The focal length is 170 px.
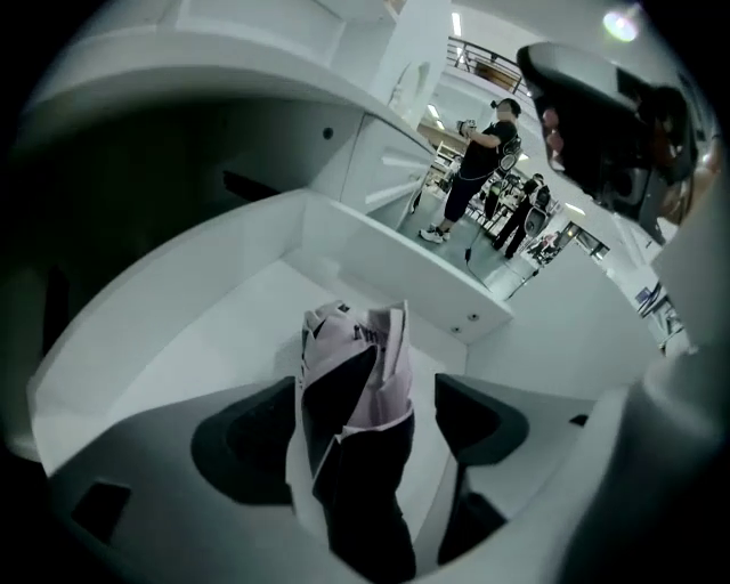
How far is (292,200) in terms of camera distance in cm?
17.6

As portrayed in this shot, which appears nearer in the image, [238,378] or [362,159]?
[238,378]

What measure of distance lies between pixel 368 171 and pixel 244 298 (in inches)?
9.39

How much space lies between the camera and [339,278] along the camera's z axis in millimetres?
219

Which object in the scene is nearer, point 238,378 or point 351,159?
point 238,378

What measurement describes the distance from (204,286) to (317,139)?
0.193 meters

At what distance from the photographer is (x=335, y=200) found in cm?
20.4

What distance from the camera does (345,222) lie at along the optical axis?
0.634 feet

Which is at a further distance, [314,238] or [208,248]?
[314,238]

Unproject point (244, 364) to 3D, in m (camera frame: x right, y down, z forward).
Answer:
(-0.105, 0.065, 0.127)

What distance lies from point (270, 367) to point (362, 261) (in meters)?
0.154

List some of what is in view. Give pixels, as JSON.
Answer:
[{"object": "umbrella", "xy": [356, 378]}]

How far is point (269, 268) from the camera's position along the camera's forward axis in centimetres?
19.6

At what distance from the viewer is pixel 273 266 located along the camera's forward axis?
20.0 centimetres

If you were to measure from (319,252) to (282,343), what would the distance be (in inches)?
5.30

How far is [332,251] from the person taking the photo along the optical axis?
0.736 ft

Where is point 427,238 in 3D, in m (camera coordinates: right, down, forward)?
(0.667, -0.550, 1.732)

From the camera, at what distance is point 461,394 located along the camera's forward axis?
65 mm
